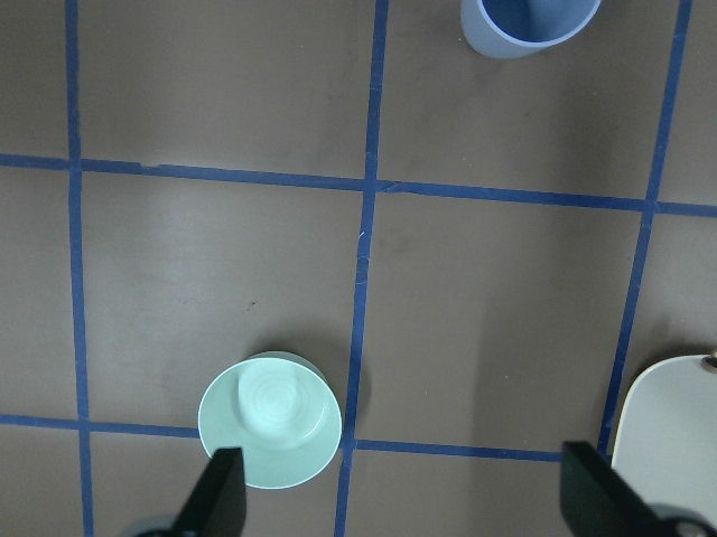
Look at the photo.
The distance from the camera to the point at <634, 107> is 41.8 centimeters.
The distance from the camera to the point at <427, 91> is 41.5 centimeters.
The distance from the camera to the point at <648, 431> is 47.0 centimeters.
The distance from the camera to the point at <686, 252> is 44.2 centimeters.
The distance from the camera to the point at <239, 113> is 41.8 centimeters.
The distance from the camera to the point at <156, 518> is 49.7 centimeters.
